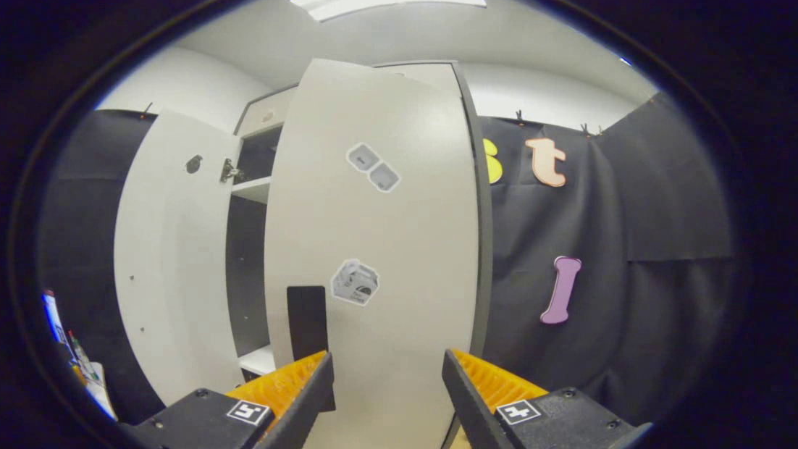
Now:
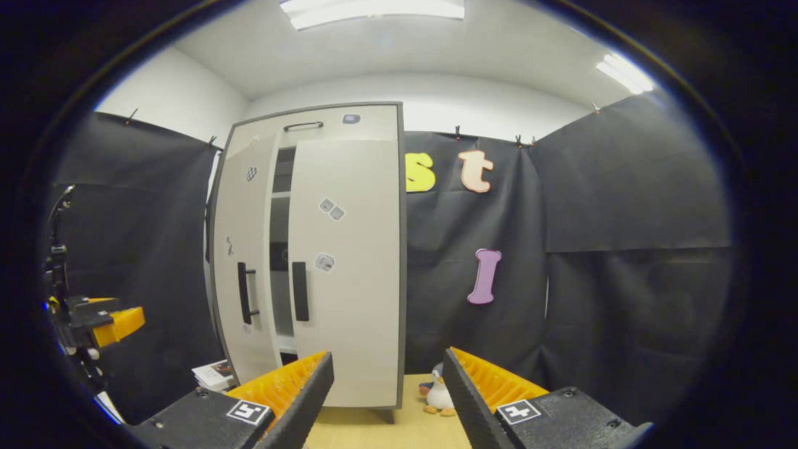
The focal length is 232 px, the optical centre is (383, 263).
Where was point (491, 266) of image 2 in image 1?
[570, 278]
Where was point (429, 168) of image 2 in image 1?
[494, 156]
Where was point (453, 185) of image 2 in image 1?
[523, 178]
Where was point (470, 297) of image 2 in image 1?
[543, 315]
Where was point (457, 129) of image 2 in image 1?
[518, 114]
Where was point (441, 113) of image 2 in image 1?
[497, 101]
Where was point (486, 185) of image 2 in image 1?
[561, 179]
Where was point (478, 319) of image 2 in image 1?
[548, 341]
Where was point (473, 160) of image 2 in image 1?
[542, 149]
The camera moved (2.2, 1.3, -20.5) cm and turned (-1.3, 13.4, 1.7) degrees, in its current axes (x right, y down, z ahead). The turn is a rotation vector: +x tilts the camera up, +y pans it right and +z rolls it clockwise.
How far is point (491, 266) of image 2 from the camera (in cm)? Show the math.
Match in image 1: (570, 278)
Lens distortion: too large to triangulate
Depth ~ 102.3 cm
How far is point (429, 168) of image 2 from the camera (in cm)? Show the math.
Match in image 1: (494, 156)
Lens distortion: too large to triangulate
Depth ~ 105.6 cm
